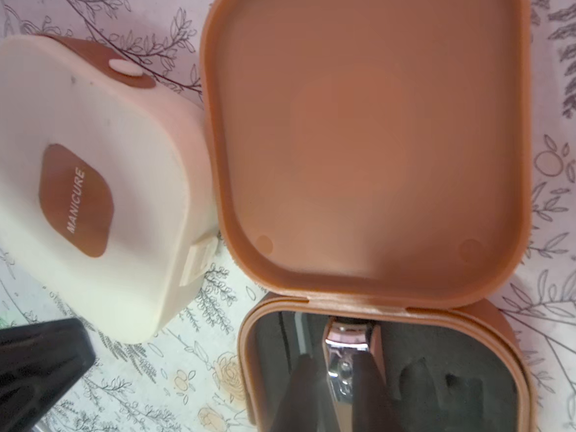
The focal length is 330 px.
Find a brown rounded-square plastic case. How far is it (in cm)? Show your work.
Location: (365, 42)
Opposite edges: (217, 195), (529, 190)
Size in pixels = sqrt((529 - 217)^2 + (195 - 190)^2) = 312 px
Actual size ≈ 10.8 cm
Depth = focal length * actual size / size in pixels = 330 * 10.8 / 312 = 11.4 cm
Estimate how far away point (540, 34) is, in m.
0.10
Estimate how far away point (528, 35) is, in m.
0.09
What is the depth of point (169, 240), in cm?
12.6
